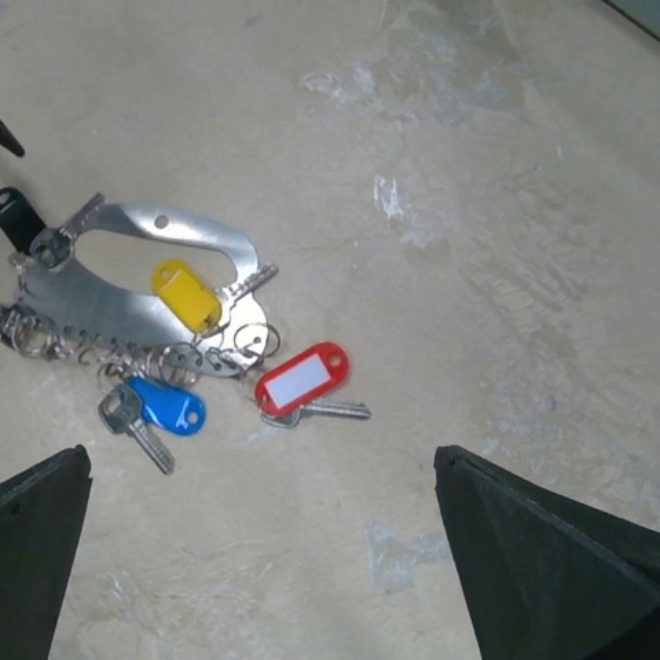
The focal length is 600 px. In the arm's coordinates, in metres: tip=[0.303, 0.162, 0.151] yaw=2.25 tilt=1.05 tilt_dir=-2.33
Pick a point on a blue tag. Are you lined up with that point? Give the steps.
Blue tag: at (171, 406)
Going straight down, the gripper lands at: (328, 457)
Gap right in the image ≈ -0.078 m
Gap up in the image ≈ 0.026 m
Image right, in the arm's axes = (cos(yaw), sin(yaw)) = (cos(2.25), sin(2.25)) = (-0.628, 0.778)
Image up, in the arm's axes = (-sin(yaw), cos(yaw)) = (-0.778, -0.628)
Move = gap right × image right + gap up × image up = -0.078 × (-0.628, 0.778) + 0.026 × (-0.778, -0.628) = (0.029, -0.077) m
Goal = tip + move = (0.303, 0.162) + (0.029, -0.077) = (0.332, 0.085) m
Length of the move = √(0.029² + (-0.077)²) = 0.082 m
Lined up (within 0.02 m)? 0.082 ≥ 0.02, so no
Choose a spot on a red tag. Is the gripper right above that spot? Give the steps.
Red tag: at (312, 371)
Going straight down, the gripper lands at: (328, 457)
Gap right in the image ≈ -0.007 m
Gap up in the image ≈ 0.040 m
Image right, in the arm's axes = (cos(yaw), sin(yaw)) = (cos(2.25), sin(2.25)) = (-0.628, 0.778)
Image up, in the arm's axes = (-sin(yaw), cos(yaw)) = (-0.778, -0.628)
Move = gap right × image right + gap up × image up = -0.007 × (-0.628, 0.778) + 0.040 × (-0.778, -0.628) = (-0.027, -0.031) m
Goal = tip + move = (0.303, 0.162) + (-0.027, -0.031) = (0.276, 0.131) m
Length of the move = √((-0.027)² + (-0.031)²) = 0.041 m
Lined up (within 0.02 m)? 0.041 ≥ 0.02, so no
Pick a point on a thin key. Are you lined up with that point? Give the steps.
Thin key: at (118, 411)
Going straight down, the gripper lands at: (328, 457)
Gap right in the image ≈ -0.108 m
Gap up in the image ≈ 0.023 m
Image right, in the arm's axes = (cos(yaw), sin(yaw)) = (cos(2.25), sin(2.25)) = (-0.628, 0.778)
Image up, in the arm's axes = (-sin(yaw), cos(yaw)) = (-0.778, -0.628)
Move = gap right × image right + gap up × image up = -0.108 × (-0.628, 0.778) + 0.023 × (-0.778, -0.628) = (0.050, -0.098) m
Goal = tip + move = (0.303, 0.162) + (0.050, -0.098) = (0.353, 0.064) m
Length of the move = √(0.050² + (-0.098)²) = 0.110 m
Lined up (within 0.02 m)? 0.110 ≥ 0.02, so no
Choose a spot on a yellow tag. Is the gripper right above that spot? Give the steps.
Yellow tag: at (183, 292)
Going straight down, the gripper lands at: (328, 457)
Gap right in the image ≈ -0.074 m
Gap up in the image ≈ 0.085 m
Image right, in the arm's axes = (cos(yaw), sin(yaw)) = (cos(2.25), sin(2.25)) = (-0.628, 0.778)
Image up, in the arm's axes = (-sin(yaw), cos(yaw)) = (-0.778, -0.628)
Move = gap right × image right + gap up × image up = -0.074 × (-0.628, 0.778) + 0.085 × (-0.778, -0.628) = (-0.020, -0.111) m
Goal = tip + move = (0.303, 0.162) + (-0.020, -0.111) = (0.283, 0.051) m
Length of the move = √((-0.020)² + (-0.111)²) = 0.113 m
Lined up (within 0.02 m)? 0.113 ≥ 0.02, so no
